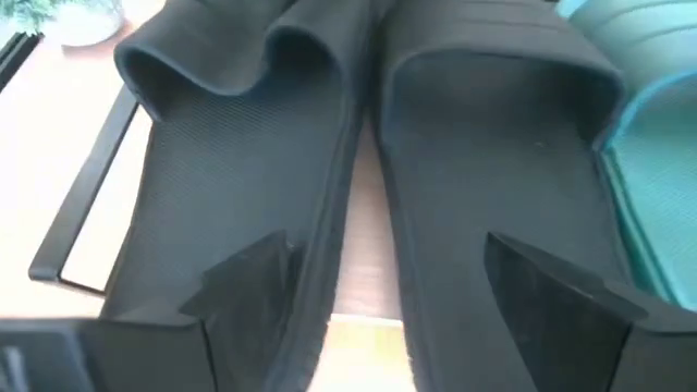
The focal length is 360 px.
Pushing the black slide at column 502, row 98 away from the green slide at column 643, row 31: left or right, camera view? left
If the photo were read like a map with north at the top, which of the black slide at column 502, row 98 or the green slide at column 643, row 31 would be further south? the black slide
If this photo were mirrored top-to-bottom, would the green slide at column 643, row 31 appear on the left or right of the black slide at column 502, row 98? right
